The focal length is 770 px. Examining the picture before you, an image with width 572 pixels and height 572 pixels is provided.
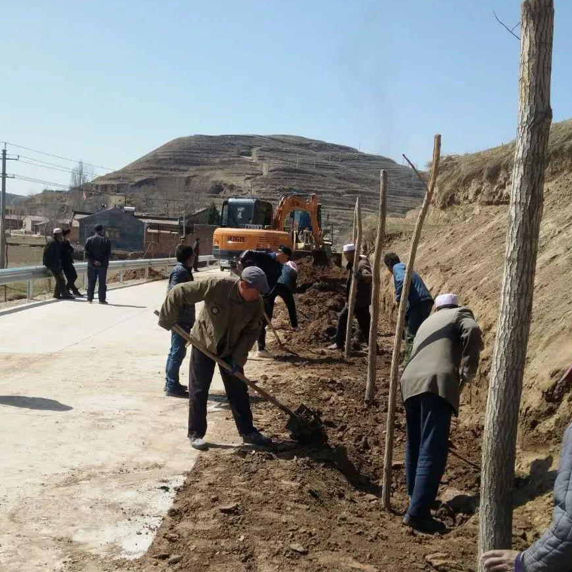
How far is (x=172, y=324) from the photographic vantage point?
7.25 metres

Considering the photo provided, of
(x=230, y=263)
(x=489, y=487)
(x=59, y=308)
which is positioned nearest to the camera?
(x=489, y=487)

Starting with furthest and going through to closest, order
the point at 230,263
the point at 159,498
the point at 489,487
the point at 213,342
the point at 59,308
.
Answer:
the point at 230,263
the point at 59,308
the point at 213,342
the point at 159,498
the point at 489,487

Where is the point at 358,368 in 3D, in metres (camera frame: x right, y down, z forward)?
(1.13, 1.28, 11.82)

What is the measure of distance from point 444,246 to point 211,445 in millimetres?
12743

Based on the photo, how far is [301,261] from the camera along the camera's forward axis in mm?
28614

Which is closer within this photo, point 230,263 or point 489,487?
point 489,487

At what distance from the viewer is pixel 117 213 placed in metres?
73.4

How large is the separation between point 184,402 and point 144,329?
19.2 feet

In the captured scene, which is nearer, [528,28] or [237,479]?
[528,28]

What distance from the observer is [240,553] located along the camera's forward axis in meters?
4.85

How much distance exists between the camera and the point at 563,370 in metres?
6.81

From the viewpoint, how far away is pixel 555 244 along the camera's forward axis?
11815 millimetres

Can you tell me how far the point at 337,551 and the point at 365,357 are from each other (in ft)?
26.4

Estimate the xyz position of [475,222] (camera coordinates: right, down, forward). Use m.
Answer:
(4.72, -1.57, 19.23)

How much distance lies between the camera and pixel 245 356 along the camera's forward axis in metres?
7.30

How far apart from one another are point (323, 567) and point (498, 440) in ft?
5.63

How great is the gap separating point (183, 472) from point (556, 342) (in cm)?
386

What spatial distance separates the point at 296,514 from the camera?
18.1ft

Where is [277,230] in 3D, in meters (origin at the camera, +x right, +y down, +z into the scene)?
(-0.31, -2.09, 29.17)

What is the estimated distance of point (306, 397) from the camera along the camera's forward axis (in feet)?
30.7

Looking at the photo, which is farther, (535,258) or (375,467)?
(375,467)

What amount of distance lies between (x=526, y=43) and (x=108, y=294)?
19.3 metres
